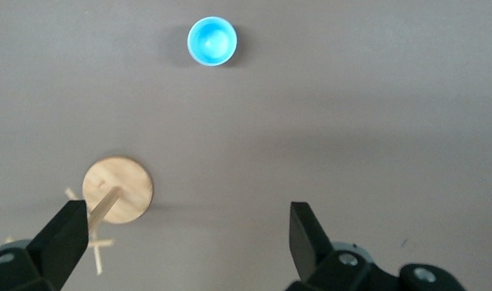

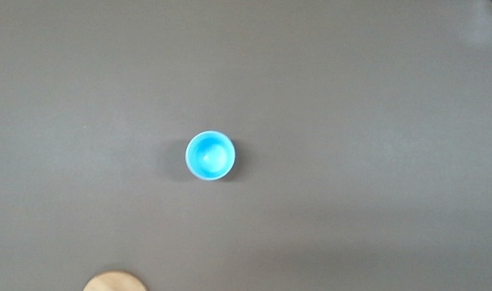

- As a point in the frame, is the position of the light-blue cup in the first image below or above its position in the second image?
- Above
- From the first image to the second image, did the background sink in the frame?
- Yes
